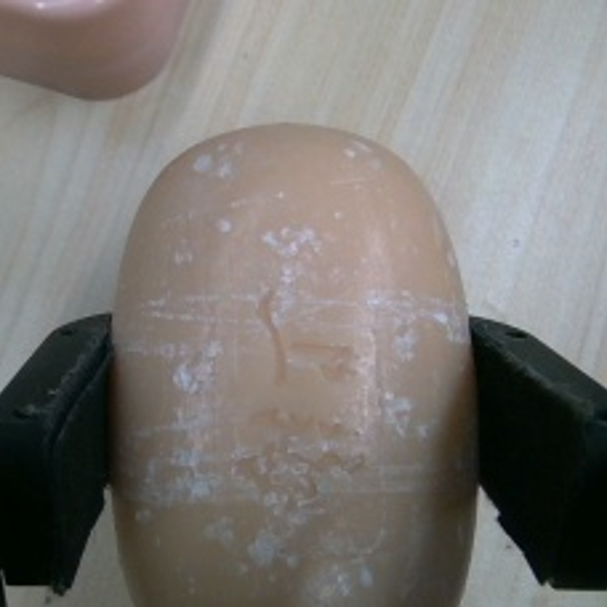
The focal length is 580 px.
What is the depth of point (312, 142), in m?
0.086
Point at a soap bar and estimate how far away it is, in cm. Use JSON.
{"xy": [294, 413], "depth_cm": 7.2}
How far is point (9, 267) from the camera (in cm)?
14.7
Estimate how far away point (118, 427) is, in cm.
8.1
